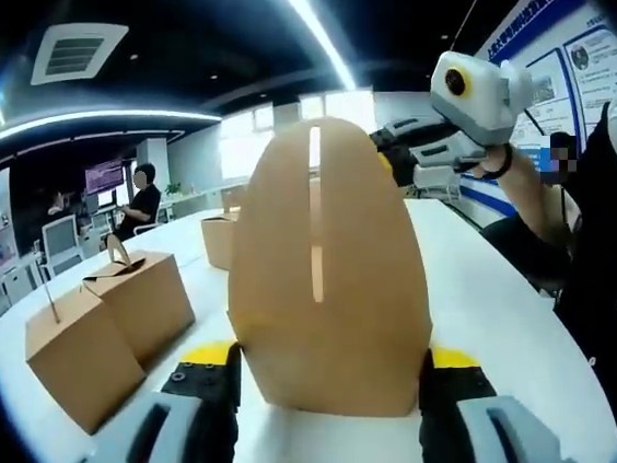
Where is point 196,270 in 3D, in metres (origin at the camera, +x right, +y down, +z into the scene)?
(-0.201, 0.068, 0.374)

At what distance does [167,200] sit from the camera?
3.28 meters

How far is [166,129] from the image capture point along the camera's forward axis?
4.48 m

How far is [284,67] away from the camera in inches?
123.68

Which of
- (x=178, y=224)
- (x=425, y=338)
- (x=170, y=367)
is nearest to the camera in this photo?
(x=425, y=338)

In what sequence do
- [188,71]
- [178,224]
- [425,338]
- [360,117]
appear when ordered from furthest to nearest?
1. [360,117]
2. [188,71]
3. [178,224]
4. [425,338]

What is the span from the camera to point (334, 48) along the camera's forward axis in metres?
2.31

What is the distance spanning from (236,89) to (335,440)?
4761mm

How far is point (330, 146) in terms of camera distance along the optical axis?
0.08 meters

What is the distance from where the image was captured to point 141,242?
0.66 m

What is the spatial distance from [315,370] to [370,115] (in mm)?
4981

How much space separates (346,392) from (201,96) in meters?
4.84

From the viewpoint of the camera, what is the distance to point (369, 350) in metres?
0.09

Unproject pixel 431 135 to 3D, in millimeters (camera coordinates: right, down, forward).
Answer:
(113, -92, 181)

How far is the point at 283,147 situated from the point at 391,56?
405.7 centimetres

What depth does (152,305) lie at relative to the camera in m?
0.18

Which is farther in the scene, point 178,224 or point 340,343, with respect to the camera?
point 178,224

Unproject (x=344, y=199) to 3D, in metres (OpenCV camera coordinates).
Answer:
(0.012, -0.011, 0.079)

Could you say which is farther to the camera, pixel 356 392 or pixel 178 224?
pixel 178 224

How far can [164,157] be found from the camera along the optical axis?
190.48 inches

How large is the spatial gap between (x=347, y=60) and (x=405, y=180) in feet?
12.98

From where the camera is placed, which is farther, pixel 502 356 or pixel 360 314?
pixel 502 356

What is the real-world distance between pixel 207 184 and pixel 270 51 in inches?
144.75
